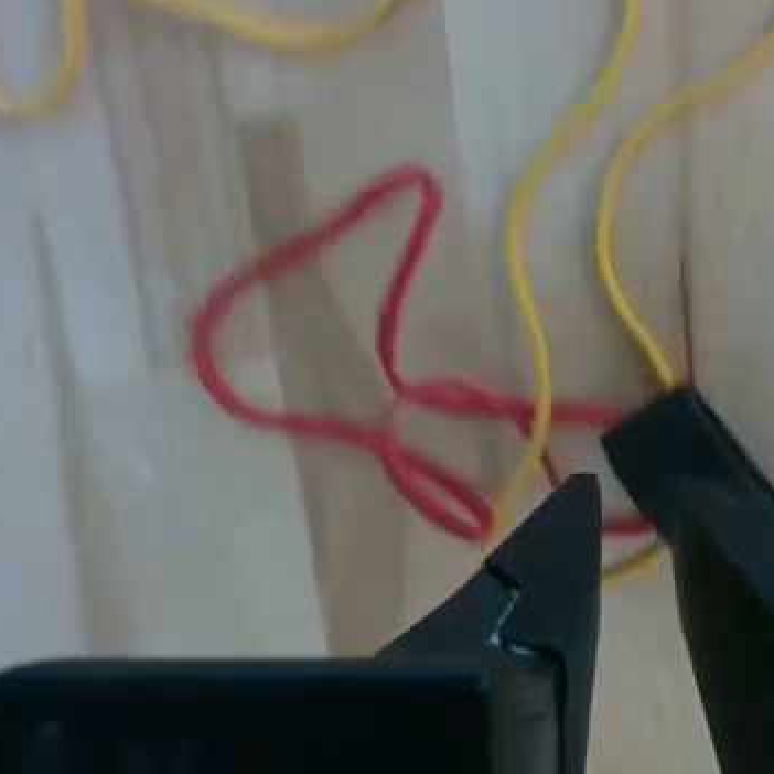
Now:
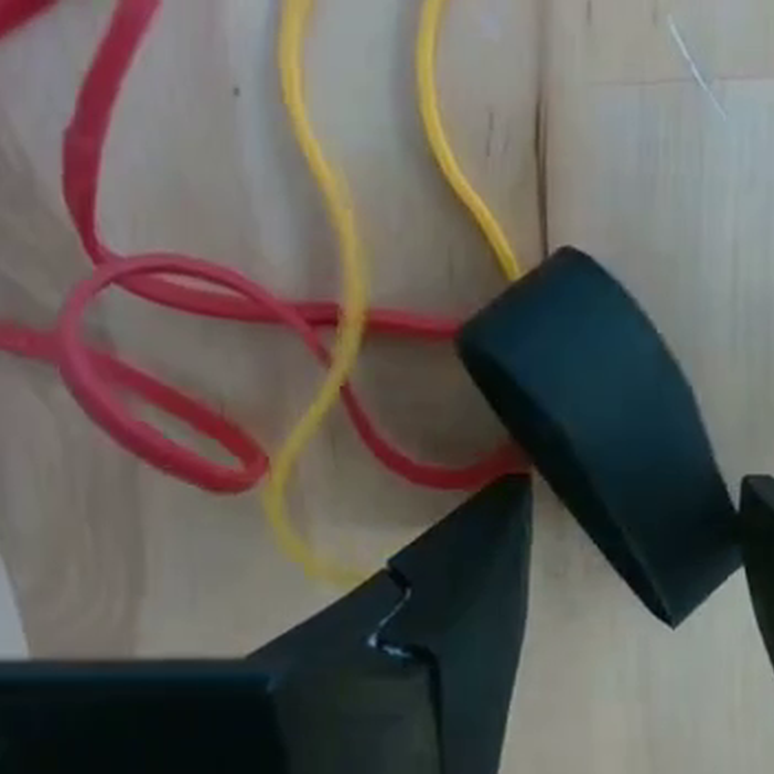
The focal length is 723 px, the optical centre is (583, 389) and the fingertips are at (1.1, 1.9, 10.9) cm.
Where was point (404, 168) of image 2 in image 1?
[587, 307]
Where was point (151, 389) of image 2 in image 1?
[420, 466]
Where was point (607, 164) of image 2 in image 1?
[734, 294]
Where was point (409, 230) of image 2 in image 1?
[588, 343]
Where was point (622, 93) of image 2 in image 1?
[746, 246]
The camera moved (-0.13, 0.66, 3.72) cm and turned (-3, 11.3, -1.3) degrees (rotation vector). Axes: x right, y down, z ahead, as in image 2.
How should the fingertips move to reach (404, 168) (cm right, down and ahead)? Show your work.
Same point in image 1: (587, 307)
Lens distortion: small
With the camera's turn undone = (587, 307) rotated by (3, -11.3, 1.3) degrees = (445, 265)
Shift in y = 265 − 168 = 97 px
Pixels from centre = 265 − 389 = -124 px
Depth = (focal length × move down − pixels from centre × move ahead) / shift = (723 × 0.66 − (-124) × 3.72) / 97 = (477.18 − (-461.28)) / 97 = 938.46 / 97 = 9.7 cm
Right of the camera = (x − centre x) × depth / focal length = (404 − 583) × 9.7 / 723 = -2.4 cm
Down from the camera = (y − centre y) × depth / focal length = (168 − 389) × 9.7 / 723 = -3.0 cm
From the fingertips = (right, down, depth) − fingertips = (-2.4, -3.0, 9.7) − (1.1, 1.9, 10.9) = (-3.5, -4.9, -1.2) cm
Between the fingers? no
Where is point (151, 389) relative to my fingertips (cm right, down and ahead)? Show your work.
Same point in image 1: (420, 466)
Lens distortion: small
With the camera's turn undone = (420, 466) rotated by (3, -11.3, 1.3) degrees = (261, 426)
Shift in x = 261 − 151 = 110 px
Pixels from centre = 261 − 583 = -322 px
Depth = (focal length × move right − pixels from centre × move ahead) / shift = (723 × (-0.13) − (-322) × 3.72) / 110 = (-93.99 − (-1197.84)) / 110 = 1103.85 / 110 = 10.0 cm
Right of the camera = (x − centre x) × depth / focal length = (151 − 583) × 10.0 / 723 = -6.0 cm
Down from the camera = (y − centre y) × depth / focal length = (389 − 389) × 10.0 / 723 = 0.0 cm
From the fingertips = (right, down, depth) − fingertips = (-6.0, 0.0, 10.0) − (1.1, 1.9, 10.9) = (-7.1, -1.9, -0.9) cm
Between the fingers? no
